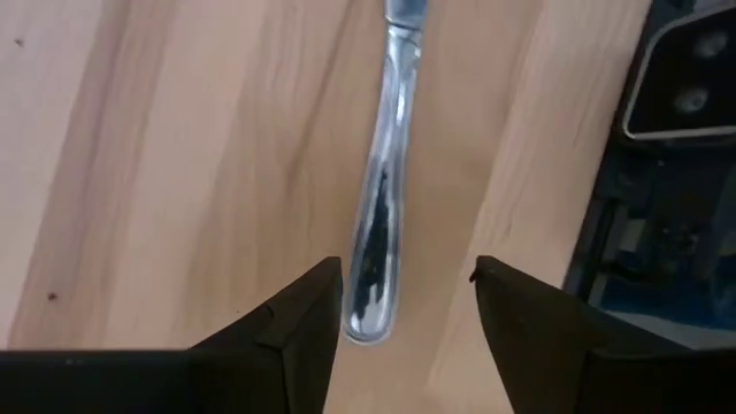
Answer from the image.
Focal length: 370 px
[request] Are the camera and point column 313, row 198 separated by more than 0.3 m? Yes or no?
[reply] No.
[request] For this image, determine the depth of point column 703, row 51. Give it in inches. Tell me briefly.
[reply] From the viewpoint of this photo, point column 703, row 51 is 4.6 in away.
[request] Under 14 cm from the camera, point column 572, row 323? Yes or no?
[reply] Yes.
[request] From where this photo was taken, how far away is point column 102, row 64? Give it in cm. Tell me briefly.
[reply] Measured from the camera, point column 102, row 64 is 11.7 cm away.
